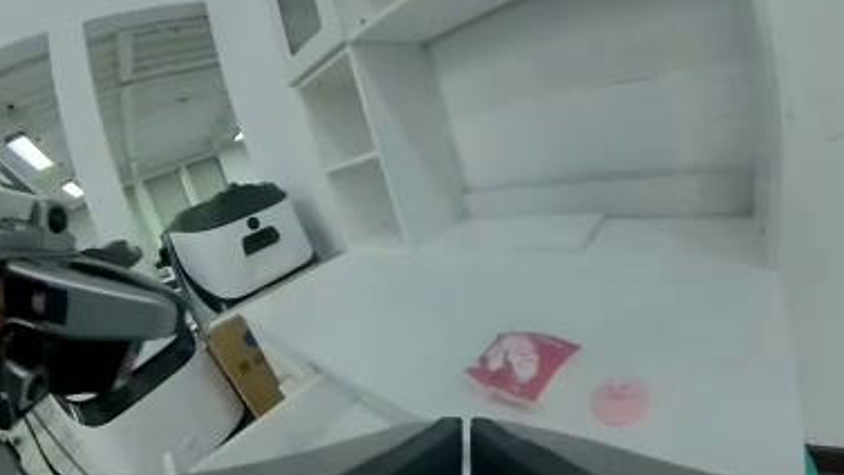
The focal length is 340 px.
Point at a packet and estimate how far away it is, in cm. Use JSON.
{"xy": [520, 366], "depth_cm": 30.4}
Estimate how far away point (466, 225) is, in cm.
88.8
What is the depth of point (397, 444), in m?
0.089
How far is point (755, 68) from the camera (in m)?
0.343
